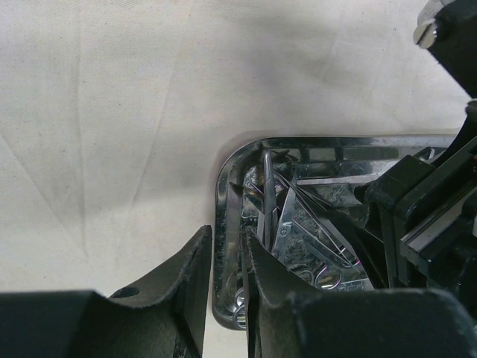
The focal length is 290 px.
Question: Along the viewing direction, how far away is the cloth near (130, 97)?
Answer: Roughly 15.8 centimetres.

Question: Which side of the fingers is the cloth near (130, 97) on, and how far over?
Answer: It's 5.3 centimetres left.

